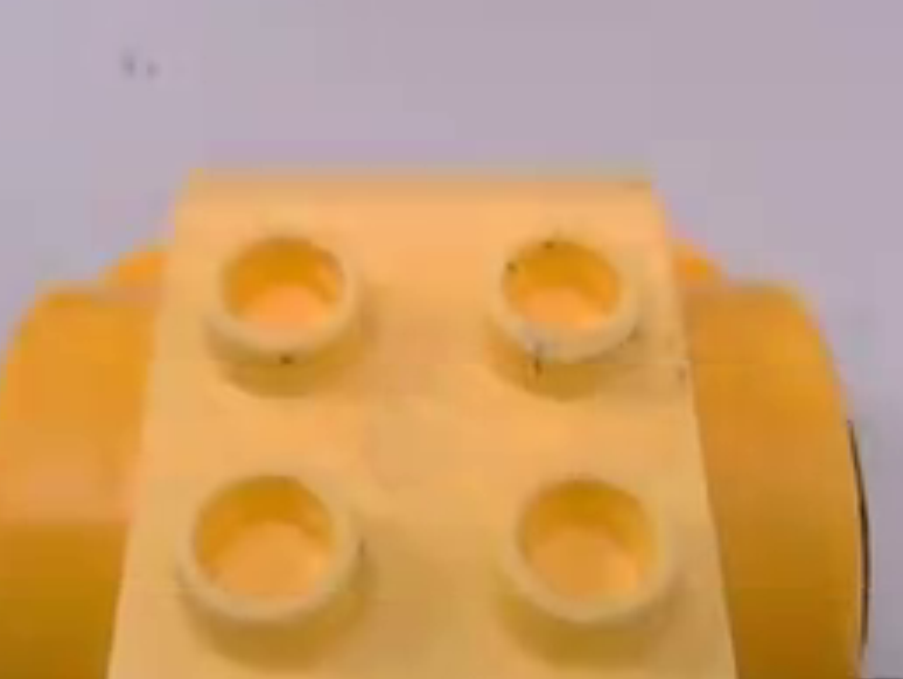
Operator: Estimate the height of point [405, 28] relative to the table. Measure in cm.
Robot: Its height is 0.0 centimetres.
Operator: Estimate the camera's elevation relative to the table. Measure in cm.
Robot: It's 10.5 centimetres up.
